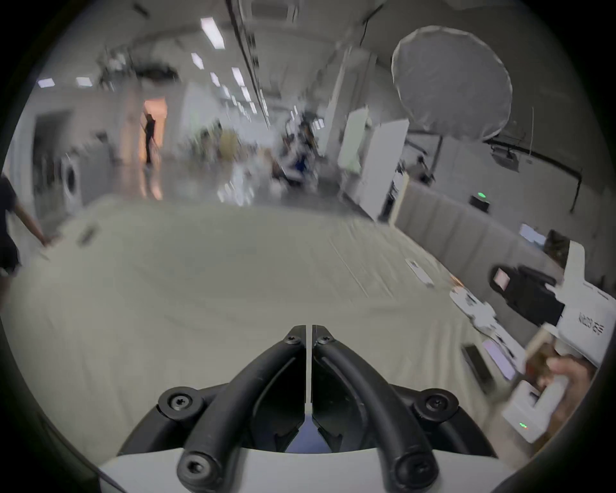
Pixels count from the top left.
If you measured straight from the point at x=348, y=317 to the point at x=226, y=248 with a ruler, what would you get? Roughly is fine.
About 16 inches.
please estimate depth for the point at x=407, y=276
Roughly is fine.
About 25 inches.
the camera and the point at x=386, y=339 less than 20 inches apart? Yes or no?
Yes.
